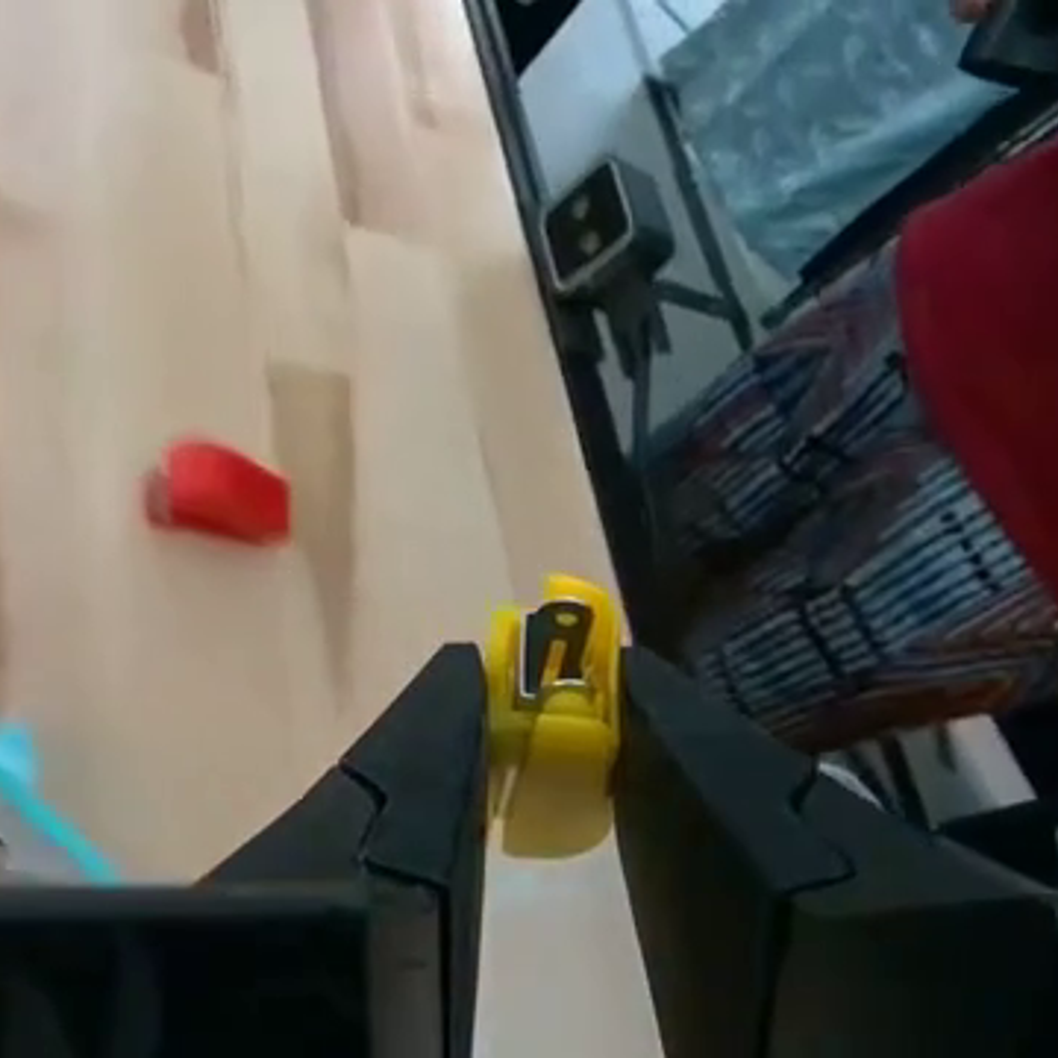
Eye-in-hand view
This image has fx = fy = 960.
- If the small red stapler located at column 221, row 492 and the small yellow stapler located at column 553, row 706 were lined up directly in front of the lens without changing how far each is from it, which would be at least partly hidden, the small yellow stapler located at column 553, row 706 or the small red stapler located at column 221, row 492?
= the small red stapler
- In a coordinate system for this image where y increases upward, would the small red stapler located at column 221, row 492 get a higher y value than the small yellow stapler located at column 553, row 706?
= yes
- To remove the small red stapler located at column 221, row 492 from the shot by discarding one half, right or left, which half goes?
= left
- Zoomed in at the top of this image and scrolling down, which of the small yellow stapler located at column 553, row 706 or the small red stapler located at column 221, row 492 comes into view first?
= the small red stapler
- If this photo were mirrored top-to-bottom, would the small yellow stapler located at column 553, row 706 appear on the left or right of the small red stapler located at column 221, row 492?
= right
